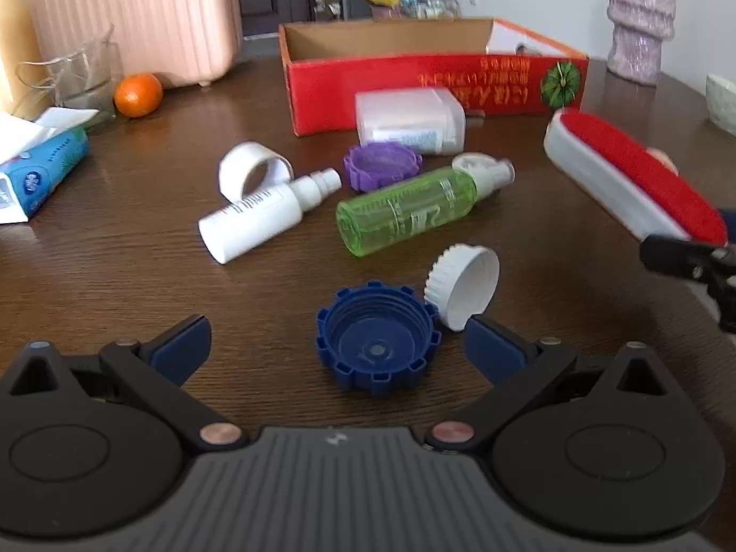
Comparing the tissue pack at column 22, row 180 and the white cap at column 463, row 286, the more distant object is the tissue pack.
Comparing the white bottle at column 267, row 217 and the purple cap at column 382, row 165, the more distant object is the purple cap.
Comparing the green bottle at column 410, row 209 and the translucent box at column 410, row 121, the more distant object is the translucent box.
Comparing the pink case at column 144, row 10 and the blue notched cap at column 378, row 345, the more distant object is the pink case.
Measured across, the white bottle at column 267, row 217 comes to 2.8 cm.
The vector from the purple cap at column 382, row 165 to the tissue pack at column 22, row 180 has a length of 31.4 cm.
